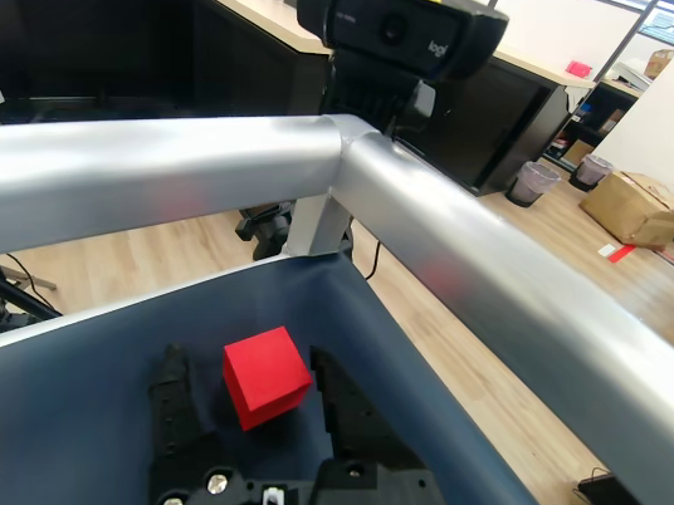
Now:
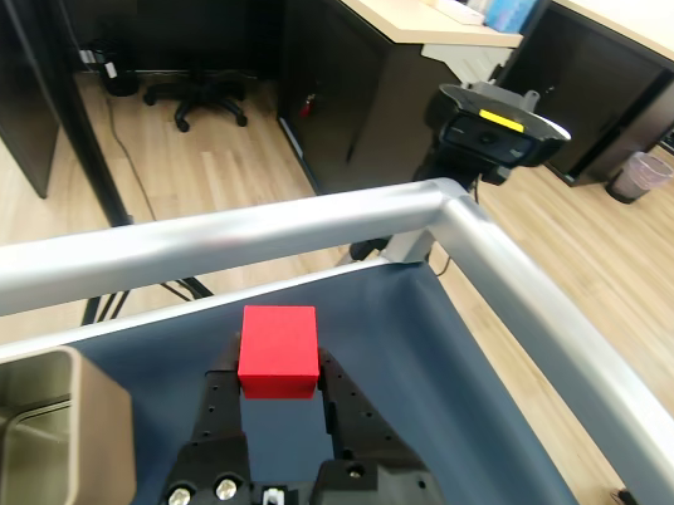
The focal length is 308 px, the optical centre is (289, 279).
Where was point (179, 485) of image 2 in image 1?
on the gripper
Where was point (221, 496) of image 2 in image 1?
on the gripper
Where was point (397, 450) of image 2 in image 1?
on the gripper
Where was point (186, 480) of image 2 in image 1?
on the gripper
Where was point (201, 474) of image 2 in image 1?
on the gripper
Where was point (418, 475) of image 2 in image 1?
on the gripper
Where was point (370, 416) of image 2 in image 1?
on the gripper
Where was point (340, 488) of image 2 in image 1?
on the gripper
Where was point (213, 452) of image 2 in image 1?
on the gripper
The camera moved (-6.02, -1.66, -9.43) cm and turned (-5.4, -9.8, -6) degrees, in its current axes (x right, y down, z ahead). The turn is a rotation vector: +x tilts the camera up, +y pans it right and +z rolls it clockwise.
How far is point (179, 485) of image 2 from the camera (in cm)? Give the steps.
In image 1: it moves with the camera, so can't triangulate
Depth by eye ≈ 7.9 cm
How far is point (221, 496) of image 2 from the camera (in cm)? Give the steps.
In image 1: it moves with the camera, so can't triangulate
Depth by eye ≈ 7.7 cm
